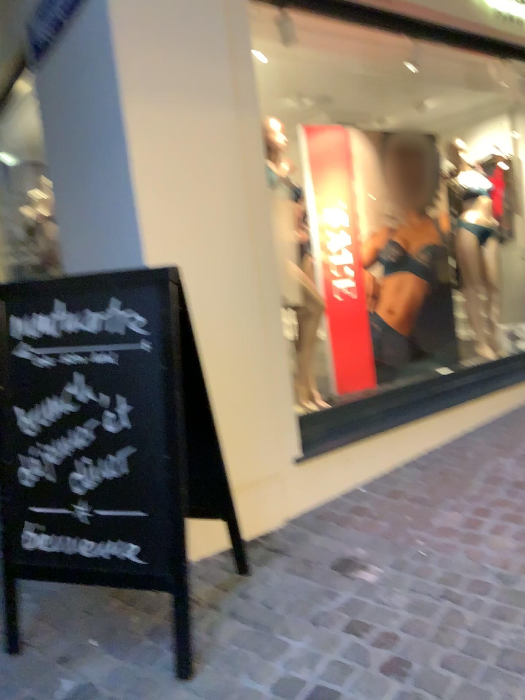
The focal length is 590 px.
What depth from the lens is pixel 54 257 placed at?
3500 mm

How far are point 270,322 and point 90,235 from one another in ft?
3.04

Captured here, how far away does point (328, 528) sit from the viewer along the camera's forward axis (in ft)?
8.49

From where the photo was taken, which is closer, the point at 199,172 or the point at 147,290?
the point at 147,290

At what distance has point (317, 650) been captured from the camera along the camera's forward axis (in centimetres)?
179

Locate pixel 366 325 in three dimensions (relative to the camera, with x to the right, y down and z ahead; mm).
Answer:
(741, -119, 4129)

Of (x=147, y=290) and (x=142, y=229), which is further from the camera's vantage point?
(x=142, y=229)

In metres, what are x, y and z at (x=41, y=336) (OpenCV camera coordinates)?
(-0.72, -0.02, 1.92)

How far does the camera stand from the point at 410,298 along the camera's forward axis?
4371 mm

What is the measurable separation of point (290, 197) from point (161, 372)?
2110mm

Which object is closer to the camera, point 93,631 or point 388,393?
point 93,631

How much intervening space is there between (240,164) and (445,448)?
6.41 feet

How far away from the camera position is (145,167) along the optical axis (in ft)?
7.51

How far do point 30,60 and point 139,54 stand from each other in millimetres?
1202

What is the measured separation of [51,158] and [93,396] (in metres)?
1.75

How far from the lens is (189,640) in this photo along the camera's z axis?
6.06ft

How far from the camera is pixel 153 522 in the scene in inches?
70.3

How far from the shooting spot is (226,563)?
237cm

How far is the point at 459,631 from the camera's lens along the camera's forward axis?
181cm

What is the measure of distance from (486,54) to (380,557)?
10.7ft

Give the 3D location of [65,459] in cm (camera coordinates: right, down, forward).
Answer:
(-63, 38, 189)

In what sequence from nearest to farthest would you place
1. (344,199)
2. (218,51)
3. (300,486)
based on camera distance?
(218,51)
(300,486)
(344,199)

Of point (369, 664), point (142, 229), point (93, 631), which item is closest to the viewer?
point (369, 664)
